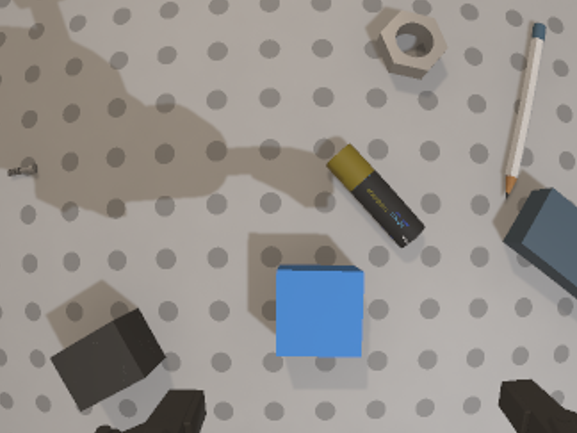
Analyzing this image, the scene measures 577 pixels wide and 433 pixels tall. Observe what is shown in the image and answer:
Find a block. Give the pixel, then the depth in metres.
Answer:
(109, 359), 0.270 metres

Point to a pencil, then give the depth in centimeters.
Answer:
(526, 106), 31.0 centimeters

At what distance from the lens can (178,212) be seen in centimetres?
32.1

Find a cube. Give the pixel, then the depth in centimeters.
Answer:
(319,310), 27.0 centimeters

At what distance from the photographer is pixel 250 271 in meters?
0.319

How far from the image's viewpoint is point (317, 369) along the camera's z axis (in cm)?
31.6

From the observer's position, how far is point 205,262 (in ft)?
1.050

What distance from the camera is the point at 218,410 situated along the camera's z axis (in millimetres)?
317

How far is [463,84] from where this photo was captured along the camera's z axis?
0.320 meters

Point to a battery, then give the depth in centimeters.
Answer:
(376, 195), 29.8 centimeters

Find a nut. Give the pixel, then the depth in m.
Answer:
[419, 31], 0.311 m

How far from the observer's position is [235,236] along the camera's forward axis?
320 mm

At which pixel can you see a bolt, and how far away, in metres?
(24, 170), 0.319 metres

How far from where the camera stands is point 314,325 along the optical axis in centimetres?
27.0
